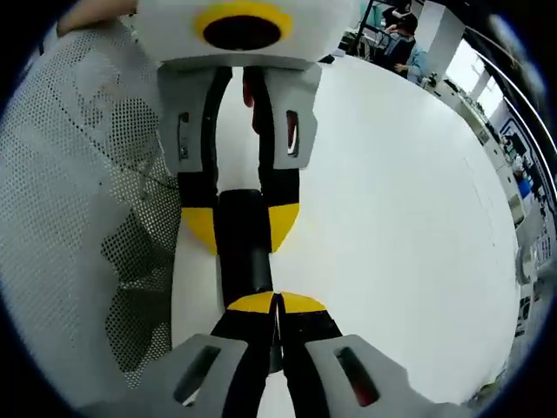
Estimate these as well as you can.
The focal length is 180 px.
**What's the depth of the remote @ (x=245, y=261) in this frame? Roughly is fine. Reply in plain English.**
It's roughly 13 cm from the lens.

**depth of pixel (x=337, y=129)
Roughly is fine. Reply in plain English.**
Approximately 23 cm.

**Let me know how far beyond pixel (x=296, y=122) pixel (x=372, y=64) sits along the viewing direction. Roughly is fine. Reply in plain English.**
By about 37 cm.

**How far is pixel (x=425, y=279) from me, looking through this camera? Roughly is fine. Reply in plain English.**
That's 15 cm.

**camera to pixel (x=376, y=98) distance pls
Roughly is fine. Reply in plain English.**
30 cm, roughly.

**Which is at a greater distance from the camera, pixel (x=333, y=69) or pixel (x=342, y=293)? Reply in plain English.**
That's pixel (x=333, y=69).

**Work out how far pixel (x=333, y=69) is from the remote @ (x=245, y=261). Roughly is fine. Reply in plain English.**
About 47 cm apart.

